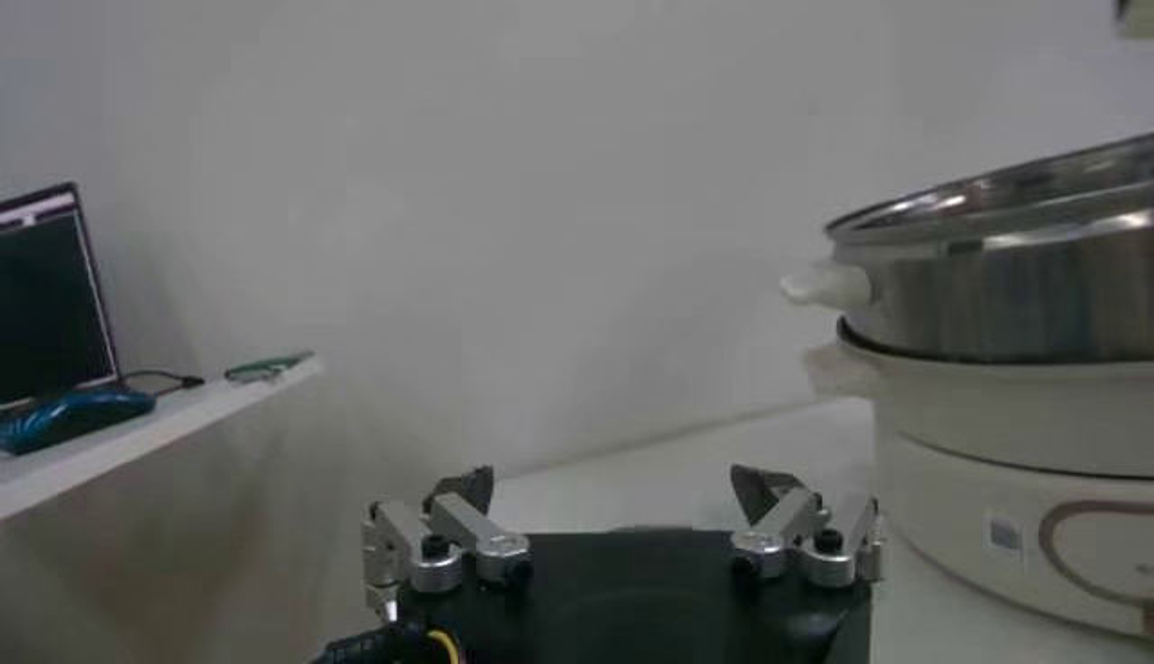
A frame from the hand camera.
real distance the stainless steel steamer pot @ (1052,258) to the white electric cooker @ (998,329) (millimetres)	40
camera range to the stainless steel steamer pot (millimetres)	252
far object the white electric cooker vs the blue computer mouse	blue computer mouse
